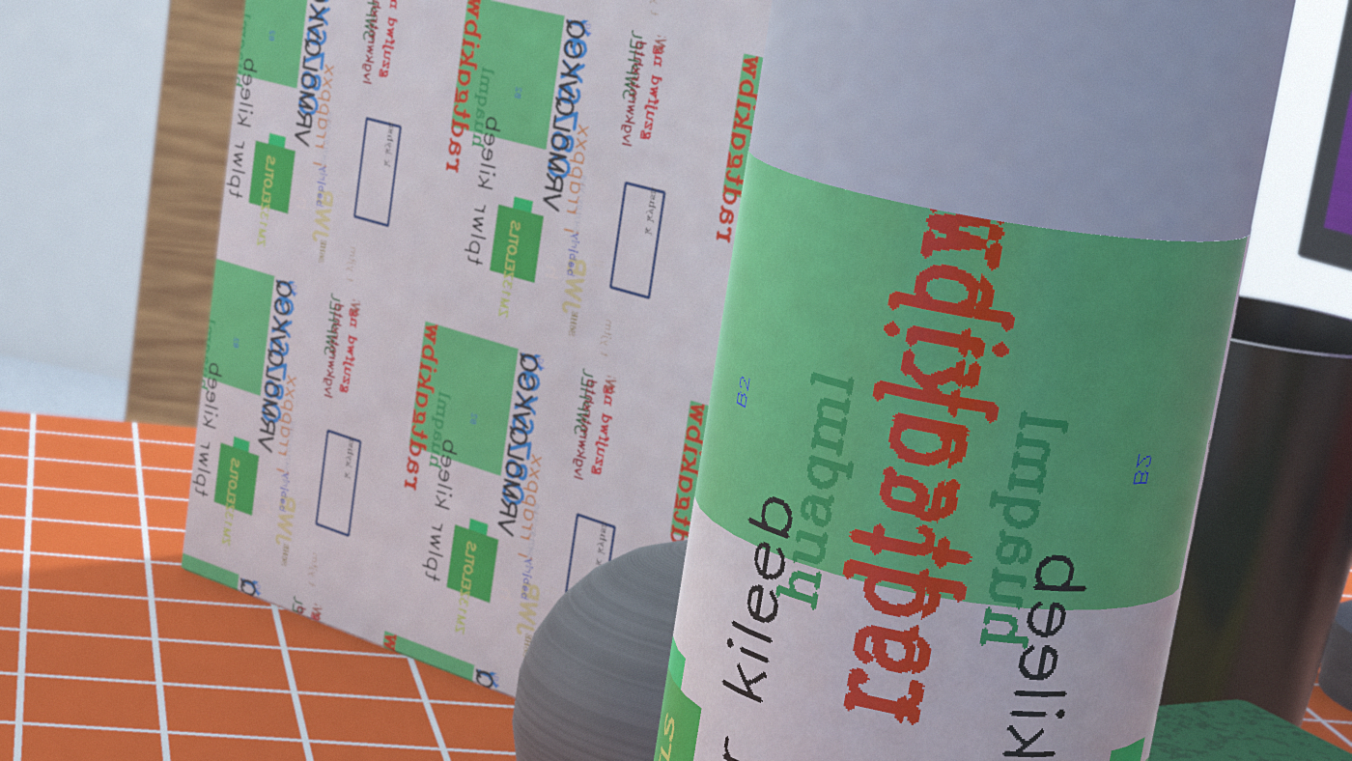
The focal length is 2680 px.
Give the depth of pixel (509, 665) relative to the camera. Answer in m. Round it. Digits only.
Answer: 0.60
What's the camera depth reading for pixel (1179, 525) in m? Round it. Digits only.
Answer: 0.39
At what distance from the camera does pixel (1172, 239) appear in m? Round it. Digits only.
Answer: 0.37
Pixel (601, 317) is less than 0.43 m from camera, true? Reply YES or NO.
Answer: NO.
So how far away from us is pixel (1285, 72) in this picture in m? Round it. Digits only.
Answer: 3.20
